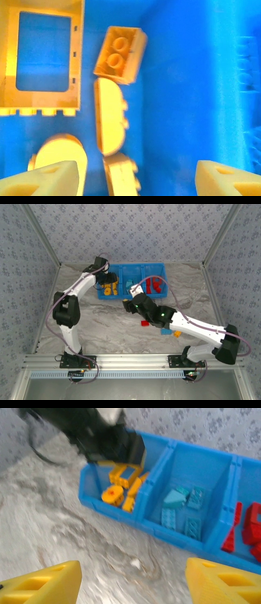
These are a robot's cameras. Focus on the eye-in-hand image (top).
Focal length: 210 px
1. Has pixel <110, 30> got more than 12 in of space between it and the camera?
no
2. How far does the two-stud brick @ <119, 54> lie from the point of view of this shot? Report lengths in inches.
7.4 in
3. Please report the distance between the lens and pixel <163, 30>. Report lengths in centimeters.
16.9 cm
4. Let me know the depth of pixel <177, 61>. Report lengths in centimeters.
15.2 cm
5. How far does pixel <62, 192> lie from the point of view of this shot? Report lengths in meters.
0.077 m
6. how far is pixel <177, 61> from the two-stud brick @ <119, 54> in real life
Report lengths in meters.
0.058 m
